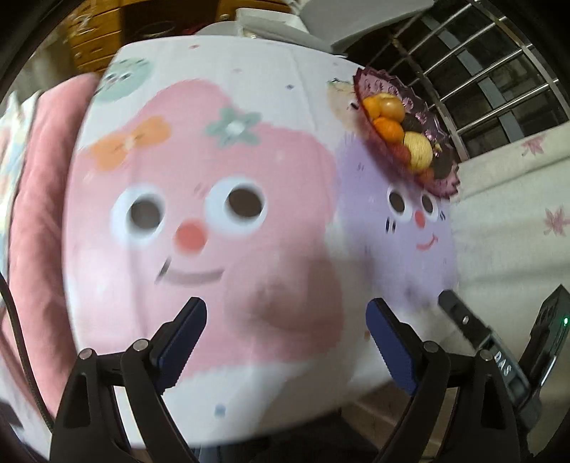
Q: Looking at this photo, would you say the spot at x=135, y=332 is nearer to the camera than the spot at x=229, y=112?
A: Yes
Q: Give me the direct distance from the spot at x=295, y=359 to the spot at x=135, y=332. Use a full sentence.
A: In the real scene, the spot at x=295, y=359 and the spot at x=135, y=332 are separated by 184 mm, point to point.
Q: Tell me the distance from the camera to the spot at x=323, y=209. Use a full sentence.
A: Seen from the camera, the spot at x=323, y=209 lies at a depth of 275 mm.
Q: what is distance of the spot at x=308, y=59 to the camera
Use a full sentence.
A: The depth of the spot at x=308, y=59 is 328 mm.
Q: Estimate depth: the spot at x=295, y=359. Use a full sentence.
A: The range from the camera to the spot at x=295, y=359 is 233 mm.
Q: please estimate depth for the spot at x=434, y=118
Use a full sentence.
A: The distance between the lens and the spot at x=434, y=118 is 342 mm.
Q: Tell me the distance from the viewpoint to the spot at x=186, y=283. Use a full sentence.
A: The z-distance from the camera to the spot at x=186, y=283 is 207 mm.
